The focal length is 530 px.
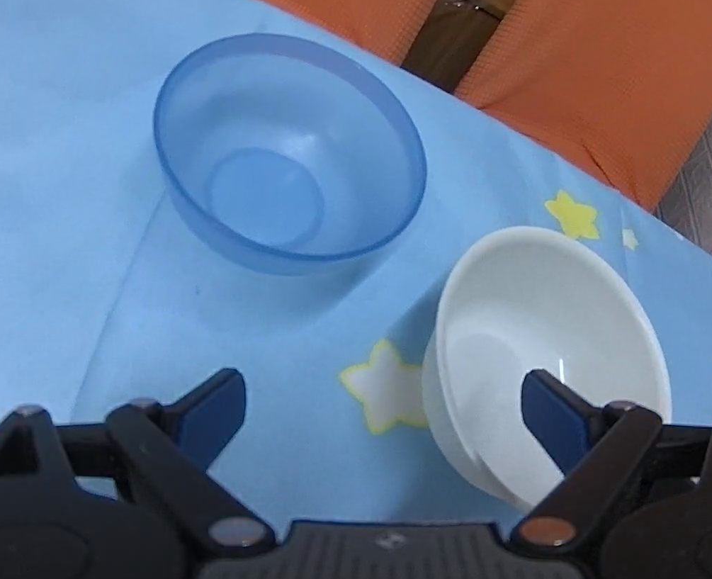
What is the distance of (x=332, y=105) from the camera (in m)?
0.209

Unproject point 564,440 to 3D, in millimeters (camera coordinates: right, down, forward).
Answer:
(48, 36, 114)

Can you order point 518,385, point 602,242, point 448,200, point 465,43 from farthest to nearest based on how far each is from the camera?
point 465,43
point 602,242
point 448,200
point 518,385

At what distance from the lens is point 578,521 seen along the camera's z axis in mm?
61

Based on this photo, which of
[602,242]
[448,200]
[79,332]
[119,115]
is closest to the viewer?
[79,332]

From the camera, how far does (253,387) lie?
0.177 m

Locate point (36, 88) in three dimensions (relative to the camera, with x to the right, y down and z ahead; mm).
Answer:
(-139, -82, 183)

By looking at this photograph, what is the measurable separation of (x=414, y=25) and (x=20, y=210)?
55.0 cm

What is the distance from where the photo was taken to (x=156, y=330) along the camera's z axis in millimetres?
171

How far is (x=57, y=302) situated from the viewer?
0.159 metres

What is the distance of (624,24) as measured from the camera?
1.917 ft

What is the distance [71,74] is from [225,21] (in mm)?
87

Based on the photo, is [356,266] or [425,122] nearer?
[356,266]

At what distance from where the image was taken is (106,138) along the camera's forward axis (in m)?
0.189

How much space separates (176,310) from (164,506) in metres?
0.114

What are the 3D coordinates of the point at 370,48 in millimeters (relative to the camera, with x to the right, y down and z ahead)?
(15, -297, 607)

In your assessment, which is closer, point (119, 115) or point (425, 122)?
point (119, 115)

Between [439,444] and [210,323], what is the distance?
0.090 m

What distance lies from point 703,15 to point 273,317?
75.0 cm

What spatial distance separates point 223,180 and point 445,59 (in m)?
0.785

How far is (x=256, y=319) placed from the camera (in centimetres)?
18.8

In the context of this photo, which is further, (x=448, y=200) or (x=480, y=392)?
(x=448, y=200)

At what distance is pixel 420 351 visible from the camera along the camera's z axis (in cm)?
21.0
